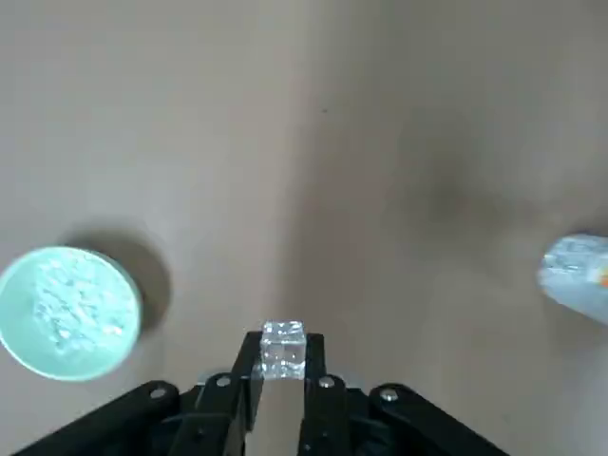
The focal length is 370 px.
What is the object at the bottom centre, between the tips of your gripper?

It is a clear, see-through cube that looks like an ice cube.

Depth to pixel (210, 161), please. No need to be exact.

40 cm.

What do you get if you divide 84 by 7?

84 divided by 7 is 12.

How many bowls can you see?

Just one

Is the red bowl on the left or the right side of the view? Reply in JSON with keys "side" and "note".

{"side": "left", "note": "The bowl is pale mint green, not red."}

